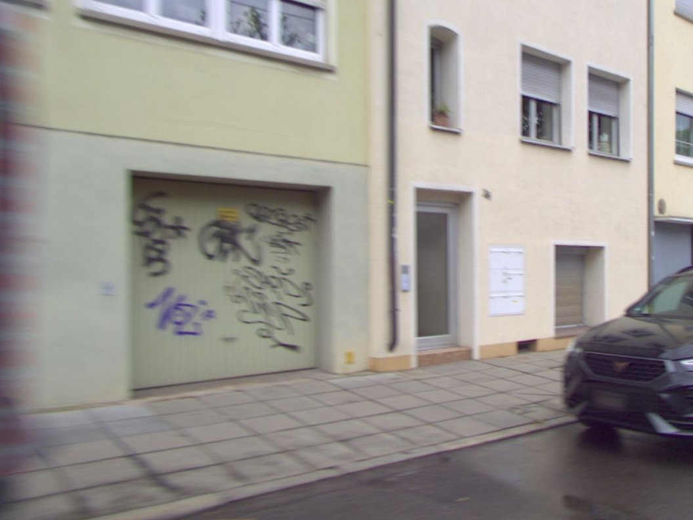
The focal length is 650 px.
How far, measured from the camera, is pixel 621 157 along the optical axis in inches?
449

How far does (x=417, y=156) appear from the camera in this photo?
888 centimetres

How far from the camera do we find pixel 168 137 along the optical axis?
23.8 feet

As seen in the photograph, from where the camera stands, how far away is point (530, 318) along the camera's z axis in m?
10.0

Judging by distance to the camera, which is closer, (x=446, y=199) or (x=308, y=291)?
(x=308, y=291)

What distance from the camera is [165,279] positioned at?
7.62 m

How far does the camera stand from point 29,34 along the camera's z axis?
1.92 m

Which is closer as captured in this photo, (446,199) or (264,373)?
(264,373)

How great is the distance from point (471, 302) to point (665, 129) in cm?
646

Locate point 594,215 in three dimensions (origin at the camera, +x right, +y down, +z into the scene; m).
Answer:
(4.36, -0.75, 11.00)

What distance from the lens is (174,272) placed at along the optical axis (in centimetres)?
768

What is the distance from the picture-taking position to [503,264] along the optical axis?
970 cm

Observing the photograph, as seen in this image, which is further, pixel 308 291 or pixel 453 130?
pixel 453 130

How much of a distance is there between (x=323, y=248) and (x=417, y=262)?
127cm

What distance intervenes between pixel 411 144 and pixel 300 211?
173 centimetres

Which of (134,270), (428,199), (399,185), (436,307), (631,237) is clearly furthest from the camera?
(631,237)

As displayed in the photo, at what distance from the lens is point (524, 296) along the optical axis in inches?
391

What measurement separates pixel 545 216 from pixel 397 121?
317 cm

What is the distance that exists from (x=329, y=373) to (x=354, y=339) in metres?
0.53

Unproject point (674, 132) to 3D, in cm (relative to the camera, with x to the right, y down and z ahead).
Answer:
(677, -255, 1270)

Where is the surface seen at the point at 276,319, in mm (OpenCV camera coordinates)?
(-845, 715, 8317)

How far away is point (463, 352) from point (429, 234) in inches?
79.9

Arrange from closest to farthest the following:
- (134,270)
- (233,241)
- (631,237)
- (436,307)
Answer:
1. (134,270)
2. (233,241)
3. (436,307)
4. (631,237)
